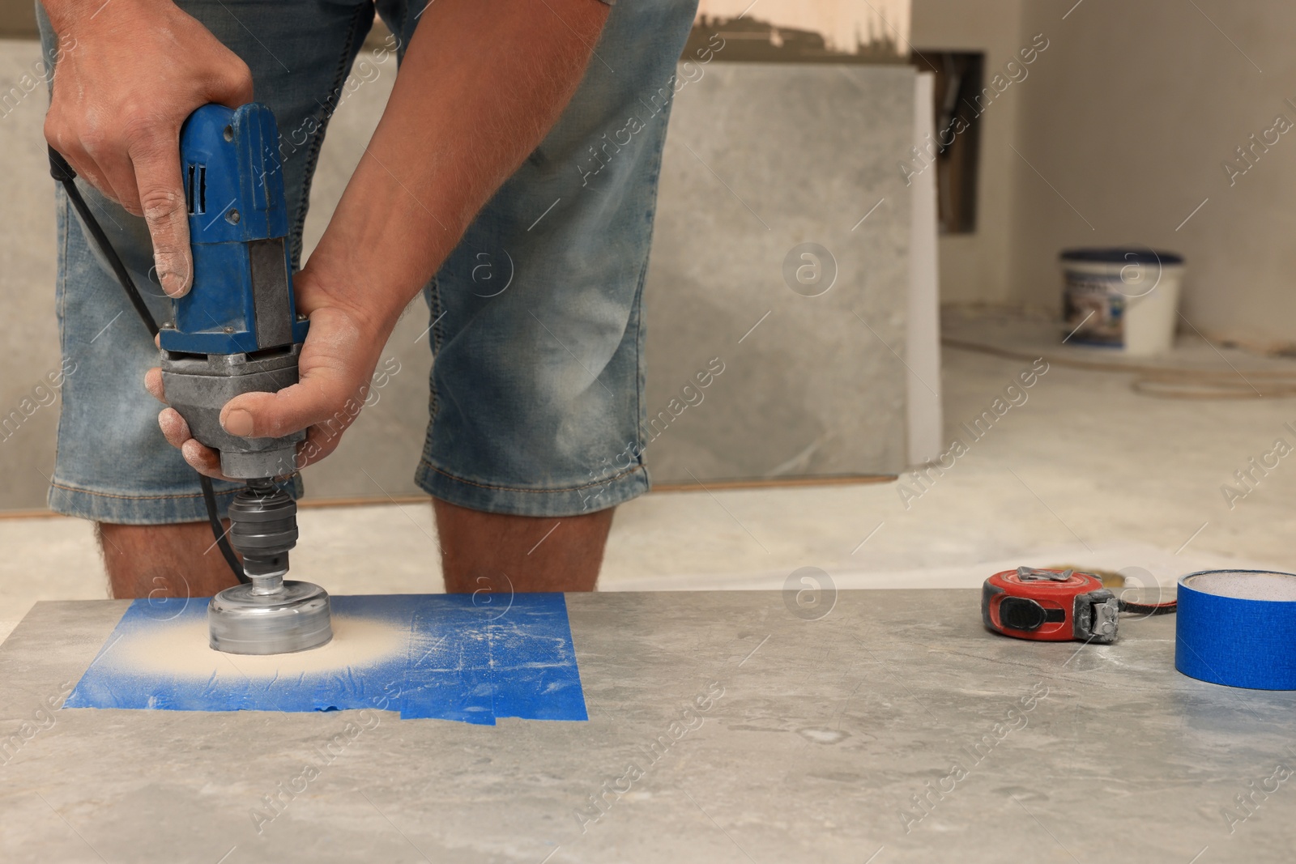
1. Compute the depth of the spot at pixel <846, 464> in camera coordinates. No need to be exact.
about 256 centimeters
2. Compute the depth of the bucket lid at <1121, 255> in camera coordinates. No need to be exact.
about 388 centimeters
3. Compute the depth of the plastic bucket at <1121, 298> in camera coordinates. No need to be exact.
about 390 centimeters
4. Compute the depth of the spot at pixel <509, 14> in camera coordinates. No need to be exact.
about 119 centimeters
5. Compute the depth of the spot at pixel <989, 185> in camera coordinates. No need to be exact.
about 532 centimeters
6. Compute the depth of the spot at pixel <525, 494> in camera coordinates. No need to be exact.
about 145 centimeters
